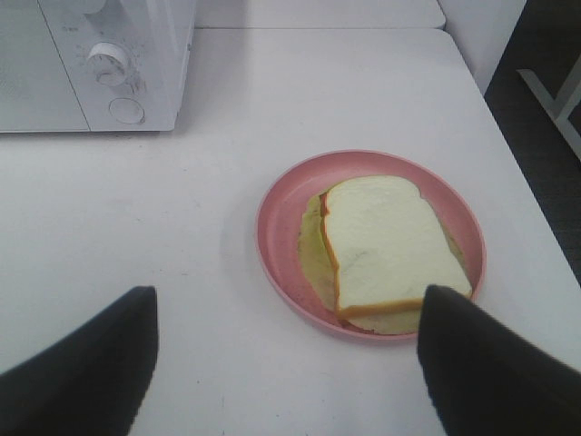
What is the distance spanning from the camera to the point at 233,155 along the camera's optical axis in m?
0.509

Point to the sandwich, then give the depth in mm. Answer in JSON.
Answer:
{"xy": [386, 250], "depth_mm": 379}

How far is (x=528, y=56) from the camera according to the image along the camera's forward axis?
1.864 meters

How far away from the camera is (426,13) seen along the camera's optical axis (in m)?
0.718

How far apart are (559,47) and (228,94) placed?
1.872 metres

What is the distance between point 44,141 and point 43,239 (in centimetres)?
14.1

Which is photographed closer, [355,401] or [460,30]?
[355,401]

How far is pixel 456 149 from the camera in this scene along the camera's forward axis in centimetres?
52.3

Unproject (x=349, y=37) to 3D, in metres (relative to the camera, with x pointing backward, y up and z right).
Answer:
(-0.673, 0.239, 0.088)

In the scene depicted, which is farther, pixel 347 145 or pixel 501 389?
pixel 347 145

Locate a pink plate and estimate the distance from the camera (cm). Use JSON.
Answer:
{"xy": [282, 227], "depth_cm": 44.1}

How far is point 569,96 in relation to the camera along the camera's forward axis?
1.515 metres

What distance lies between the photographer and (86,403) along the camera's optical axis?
0.261 feet

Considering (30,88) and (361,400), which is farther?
(30,88)

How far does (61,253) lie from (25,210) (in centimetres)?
7.2

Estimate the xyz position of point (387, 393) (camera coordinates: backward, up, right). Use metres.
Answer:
(-0.344, -0.146, 0.073)

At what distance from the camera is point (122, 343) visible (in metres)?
0.094

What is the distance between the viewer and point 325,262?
1.279 ft

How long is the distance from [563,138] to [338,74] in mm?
1273
